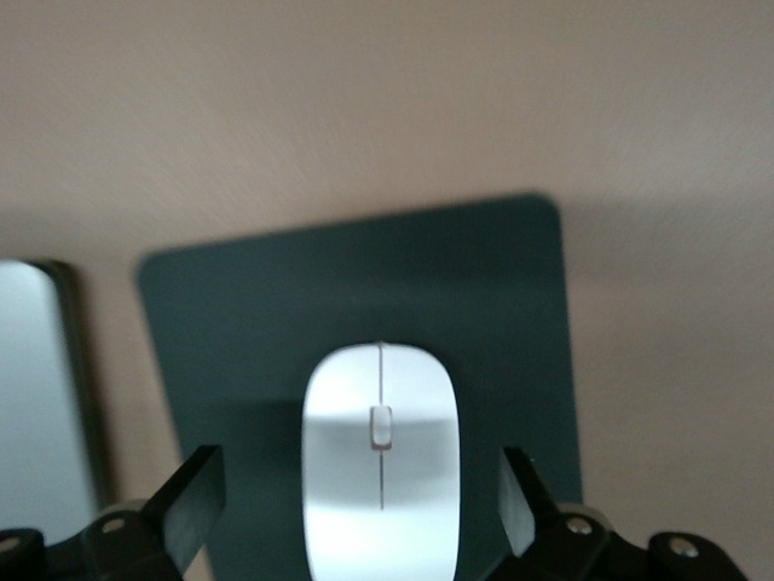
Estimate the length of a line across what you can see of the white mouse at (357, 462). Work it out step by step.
Actual size ≈ 5.7 cm
Edge pixels: (302, 462), (458, 462)
Apparent size = 458 - 302 = 156 px
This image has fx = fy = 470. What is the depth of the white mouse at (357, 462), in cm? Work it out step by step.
Distance from the camera = focal length * actual size / apparent size = 470 * 5.7 / 156 = 17.2 cm
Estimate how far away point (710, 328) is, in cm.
18.2
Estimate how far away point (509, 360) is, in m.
0.184
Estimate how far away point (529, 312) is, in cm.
18.0
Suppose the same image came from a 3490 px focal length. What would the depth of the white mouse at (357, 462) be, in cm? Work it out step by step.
Distance from the camera = focal length * actual size / apparent size = 3490 * 5.7 / 156 = 127.5 cm
